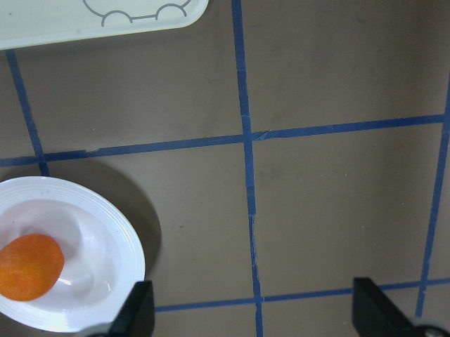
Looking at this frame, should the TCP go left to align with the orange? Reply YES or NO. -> YES
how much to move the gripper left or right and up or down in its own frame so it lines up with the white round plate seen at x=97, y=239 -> left: 178 mm, down: 61 mm
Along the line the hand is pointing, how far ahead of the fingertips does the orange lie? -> 204 mm
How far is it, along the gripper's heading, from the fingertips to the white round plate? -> 253 mm
